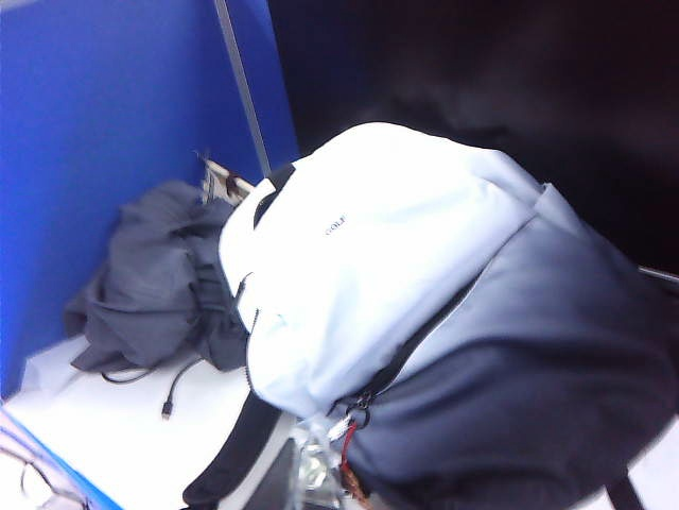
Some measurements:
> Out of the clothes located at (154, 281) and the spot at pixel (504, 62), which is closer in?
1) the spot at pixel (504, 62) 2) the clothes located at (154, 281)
1) the spot at pixel (504, 62)
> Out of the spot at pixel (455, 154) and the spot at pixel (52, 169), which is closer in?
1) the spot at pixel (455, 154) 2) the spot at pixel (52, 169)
1) the spot at pixel (455, 154)
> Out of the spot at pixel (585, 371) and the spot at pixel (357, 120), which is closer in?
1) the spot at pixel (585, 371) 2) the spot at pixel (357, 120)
1) the spot at pixel (585, 371)
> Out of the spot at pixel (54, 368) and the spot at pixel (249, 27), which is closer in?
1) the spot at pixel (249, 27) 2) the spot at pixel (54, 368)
2) the spot at pixel (54, 368)
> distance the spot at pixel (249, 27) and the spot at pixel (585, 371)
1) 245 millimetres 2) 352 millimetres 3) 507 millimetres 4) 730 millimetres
4) 730 millimetres
